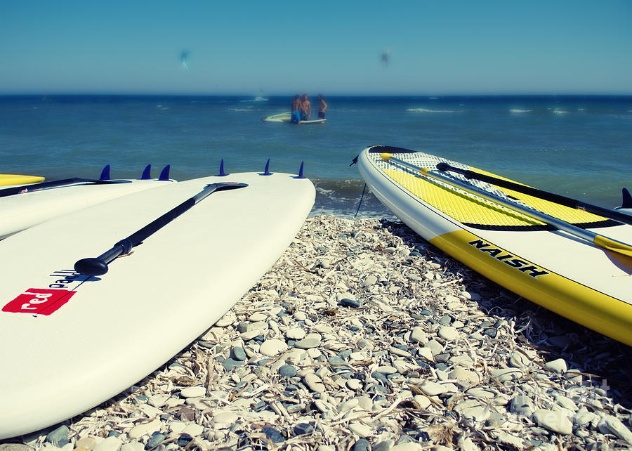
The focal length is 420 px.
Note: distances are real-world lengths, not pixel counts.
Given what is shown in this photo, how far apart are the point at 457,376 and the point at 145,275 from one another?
5.36 ft

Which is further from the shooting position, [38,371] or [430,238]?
[430,238]

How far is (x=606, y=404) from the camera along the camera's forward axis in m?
1.82

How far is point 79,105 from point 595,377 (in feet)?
198

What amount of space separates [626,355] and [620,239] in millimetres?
970

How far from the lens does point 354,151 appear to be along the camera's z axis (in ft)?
41.9

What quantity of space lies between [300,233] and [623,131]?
20788 mm

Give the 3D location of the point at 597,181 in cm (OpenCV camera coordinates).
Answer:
(607, -95, 909)

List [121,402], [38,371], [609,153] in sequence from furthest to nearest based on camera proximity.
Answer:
1. [609,153]
2. [121,402]
3. [38,371]

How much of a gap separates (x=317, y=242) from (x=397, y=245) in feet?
2.48

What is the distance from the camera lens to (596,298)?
2.11 meters

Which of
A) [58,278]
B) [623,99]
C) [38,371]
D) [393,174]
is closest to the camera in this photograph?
[38,371]

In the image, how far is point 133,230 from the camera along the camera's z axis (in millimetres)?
2844

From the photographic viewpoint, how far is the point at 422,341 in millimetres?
2305

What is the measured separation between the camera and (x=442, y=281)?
10.1 ft

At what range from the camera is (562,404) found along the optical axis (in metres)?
1.82

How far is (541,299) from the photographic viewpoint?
2377 mm

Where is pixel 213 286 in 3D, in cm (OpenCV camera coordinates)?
(-52, 31, 214)

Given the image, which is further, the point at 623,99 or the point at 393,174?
the point at 623,99

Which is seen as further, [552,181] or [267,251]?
[552,181]

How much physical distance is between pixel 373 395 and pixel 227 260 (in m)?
1.09

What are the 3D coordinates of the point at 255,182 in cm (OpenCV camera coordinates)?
(-64, -46, 446)

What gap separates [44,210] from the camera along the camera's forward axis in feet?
12.5
